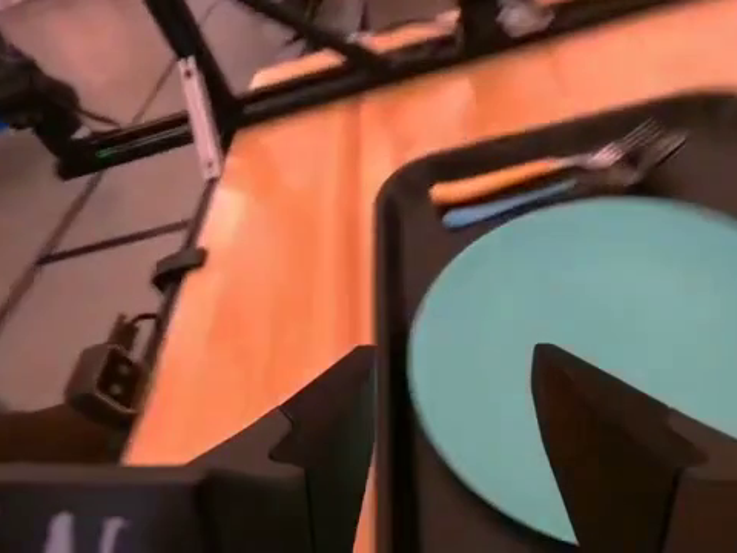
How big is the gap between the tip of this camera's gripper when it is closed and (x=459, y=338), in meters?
0.225

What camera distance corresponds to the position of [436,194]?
1.434 feet

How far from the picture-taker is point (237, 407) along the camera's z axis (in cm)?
36.4

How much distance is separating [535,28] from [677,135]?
27.3 centimetres

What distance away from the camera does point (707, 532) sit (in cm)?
5.0

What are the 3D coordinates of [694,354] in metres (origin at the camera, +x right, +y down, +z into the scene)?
(0.186, 0.044, 0.268)

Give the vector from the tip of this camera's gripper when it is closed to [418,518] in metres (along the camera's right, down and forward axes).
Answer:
(0.009, 0.111, 0.156)

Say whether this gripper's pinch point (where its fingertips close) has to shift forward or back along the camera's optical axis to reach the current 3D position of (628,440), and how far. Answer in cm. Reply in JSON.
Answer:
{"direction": "back", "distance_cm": 4.4}

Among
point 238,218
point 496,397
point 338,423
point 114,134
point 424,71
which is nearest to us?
point 338,423

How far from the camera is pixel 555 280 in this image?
1.096ft

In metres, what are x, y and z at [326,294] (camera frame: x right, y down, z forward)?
(-0.034, 0.015, 0.411)

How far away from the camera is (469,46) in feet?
1.953

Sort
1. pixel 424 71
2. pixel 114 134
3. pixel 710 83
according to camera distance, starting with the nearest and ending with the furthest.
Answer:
pixel 710 83
pixel 424 71
pixel 114 134

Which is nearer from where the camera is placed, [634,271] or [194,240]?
[634,271]

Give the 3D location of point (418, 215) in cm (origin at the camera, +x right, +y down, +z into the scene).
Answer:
(4.5, -5.3, 43.7)

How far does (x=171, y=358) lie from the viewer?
0.428m

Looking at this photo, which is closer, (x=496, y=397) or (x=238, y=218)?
(x=496, y=397)

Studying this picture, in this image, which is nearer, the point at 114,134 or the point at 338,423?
the point at 338,423

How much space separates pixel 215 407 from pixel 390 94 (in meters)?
0.424

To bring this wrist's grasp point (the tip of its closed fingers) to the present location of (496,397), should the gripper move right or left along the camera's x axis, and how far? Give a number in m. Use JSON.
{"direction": "right", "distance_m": 0.059}

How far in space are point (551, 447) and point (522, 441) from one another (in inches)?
7.75

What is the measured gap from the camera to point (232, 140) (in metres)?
0.679

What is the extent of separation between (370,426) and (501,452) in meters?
0.201

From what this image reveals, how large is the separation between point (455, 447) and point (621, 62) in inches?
17.18

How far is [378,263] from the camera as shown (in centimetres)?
39.1

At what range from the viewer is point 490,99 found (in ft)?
1.719

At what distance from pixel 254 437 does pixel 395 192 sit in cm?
39.5
